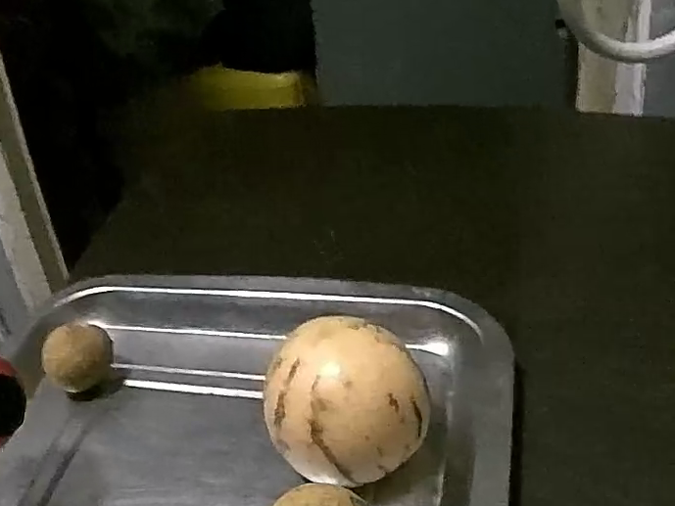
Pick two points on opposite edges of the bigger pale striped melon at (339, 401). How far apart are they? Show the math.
Real size ≈ 5.2 cm
Edges: (264, 401), (429, 401)
Size in pixels = 429 - 264 = 165 px
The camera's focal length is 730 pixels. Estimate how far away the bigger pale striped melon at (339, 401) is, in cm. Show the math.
Distance from the camera = focal length * real size / size in pixels = 730 * 5.2 / 165 = 23.0 cm
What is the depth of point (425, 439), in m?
0.255
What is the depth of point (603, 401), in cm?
26.1
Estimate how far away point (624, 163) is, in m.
0.398
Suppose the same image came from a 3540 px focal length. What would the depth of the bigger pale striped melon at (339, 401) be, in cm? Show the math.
Distance from the camera = focal length * real size / size in pixels = 3540 * 5.2 / 165 = 111.6 cm
